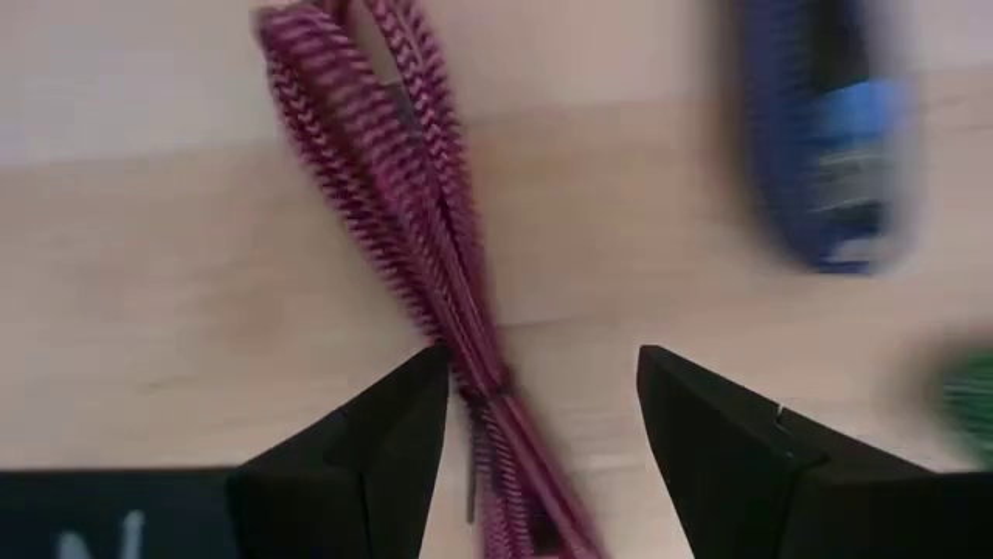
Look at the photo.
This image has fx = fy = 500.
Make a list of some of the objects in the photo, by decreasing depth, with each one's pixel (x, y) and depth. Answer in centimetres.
1. maroon braided cord: [404, 193]; 10.5 cm
2. blue plastic object: [821, 117]; 10.0 cm

